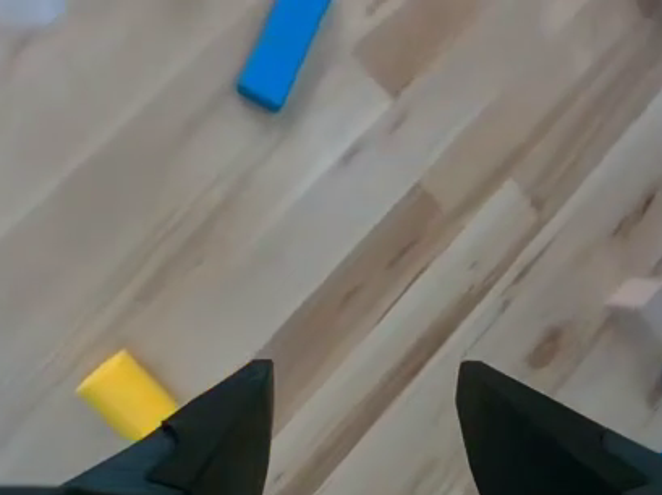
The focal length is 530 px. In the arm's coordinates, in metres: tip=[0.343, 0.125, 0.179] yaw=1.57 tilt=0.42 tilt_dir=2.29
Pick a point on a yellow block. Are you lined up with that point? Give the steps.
Yellow block: at (130, 393)
Where the gripper would land: (237, 304)
Gap right in the picture ≈ -0.057 m
Gap up in the picture ≈ -0.041 m
Picture right, in the arm's axes = (cos(yaw), sin(yaw)) = (cos(1.57), sin(1.57)) = (0.001, 1.000)
Picture up, in the arm's axes = (-sin(yaw), cos(yaw)) = (-1.000, 0.001)
Move = gap right * picture right + gap up * picture up = -0.057 * (0.001, 1.000) + (-0.041) * (-1.000, 0.001) = (0.041, -0.057) m
Goal = tip + move = (0.343, 0.125) + (0.041, -0.057) = (0.384, 0.068) m
Distance to move = sqrt(0.041^2 + (-0.057)^2) = 0.070 m
Lined up (within 0.02 m)? 0.070 >= 0.02, so no
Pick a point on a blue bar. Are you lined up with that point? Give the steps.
Blue bar: at (284, 47)
Where the gripper would land: (237, 304)
Gap right in the picture ≈ 0.024 m
Gap up in the picture ≈ 0.136 m
Picture right, in the arm's axes = (cos(yaw), sin(yaw)) = (cos(1.57), sin(1.57)) = (0.001, 1.000)
Picture up, in the arm's axes = (-sin(yaw), cos(yaw)) = (-1.000, 0.001)
Move = gap right * picture right + gap up * picture up = 0.024 * (0.001, 1.000) + 0.136 * (-1.000, 0.001) = (-0.136, 0.024) m
Goal = tip + move = (0.343, 0.125) + (-0.136, 0.024) = (0.207, 0.149) m
Distance to move = sqrt((-0.136)^2 + 0.024^2) = 0.138 m
Lined up (within 0.02 m)? 0.138 >= 0.02, so no
